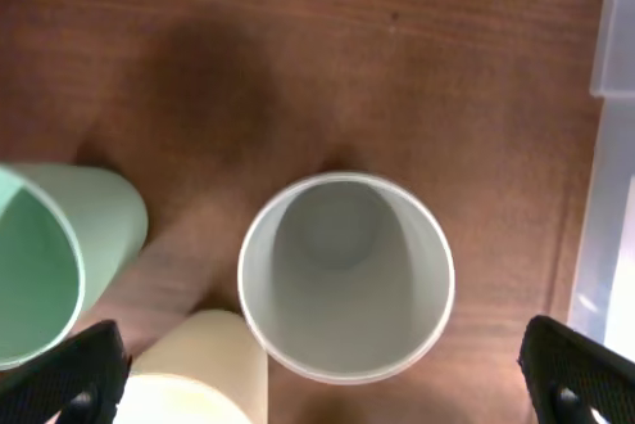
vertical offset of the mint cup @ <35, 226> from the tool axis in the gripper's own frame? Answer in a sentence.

It's 39 millimeters down in the gripper's frame.

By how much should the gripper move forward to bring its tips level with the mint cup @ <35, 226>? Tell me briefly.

115 millimeters ahead.

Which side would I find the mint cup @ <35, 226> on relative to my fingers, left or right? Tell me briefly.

Left, that's it.

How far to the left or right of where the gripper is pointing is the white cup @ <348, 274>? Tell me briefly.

From here, 12 millimeters right.

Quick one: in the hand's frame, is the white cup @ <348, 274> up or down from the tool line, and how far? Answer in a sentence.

It's 71 millimeters down in the gripper's frame.

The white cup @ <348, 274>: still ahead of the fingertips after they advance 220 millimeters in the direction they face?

No

